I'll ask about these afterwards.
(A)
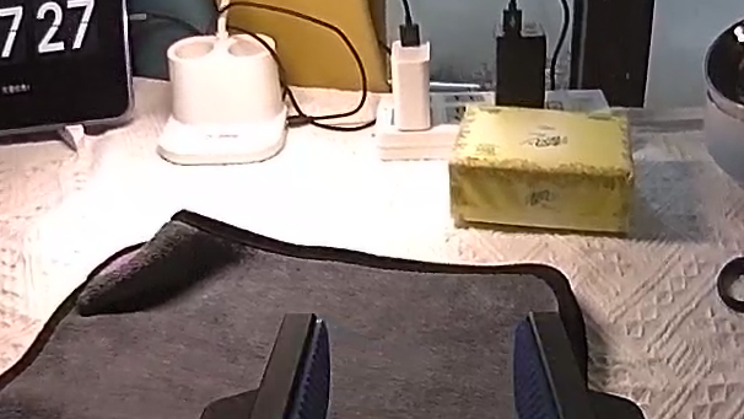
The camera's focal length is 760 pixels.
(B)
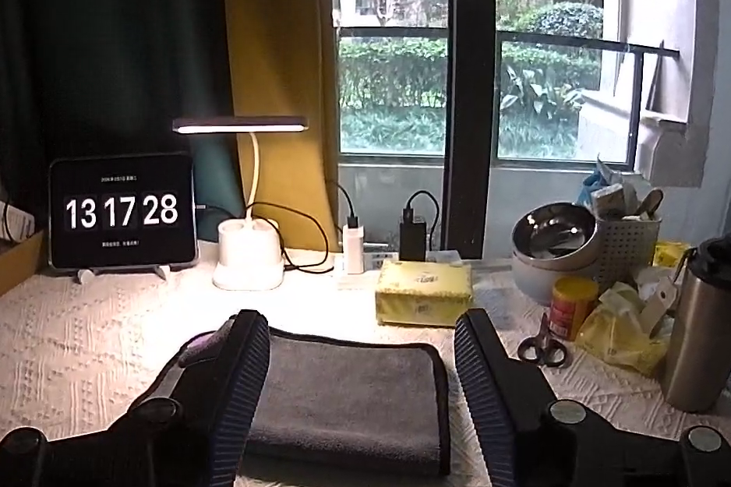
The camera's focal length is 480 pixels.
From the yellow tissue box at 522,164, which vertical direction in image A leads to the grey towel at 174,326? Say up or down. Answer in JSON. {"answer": "down"}
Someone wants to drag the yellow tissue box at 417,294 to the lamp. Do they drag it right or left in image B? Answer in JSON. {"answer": "left"}
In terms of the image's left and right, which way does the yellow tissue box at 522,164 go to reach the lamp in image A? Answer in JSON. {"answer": "left"}
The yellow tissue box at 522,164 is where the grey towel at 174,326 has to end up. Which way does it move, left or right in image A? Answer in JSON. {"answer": "right"}
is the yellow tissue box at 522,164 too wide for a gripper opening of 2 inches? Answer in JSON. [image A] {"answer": true}
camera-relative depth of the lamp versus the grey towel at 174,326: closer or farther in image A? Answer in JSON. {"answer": "farther"}
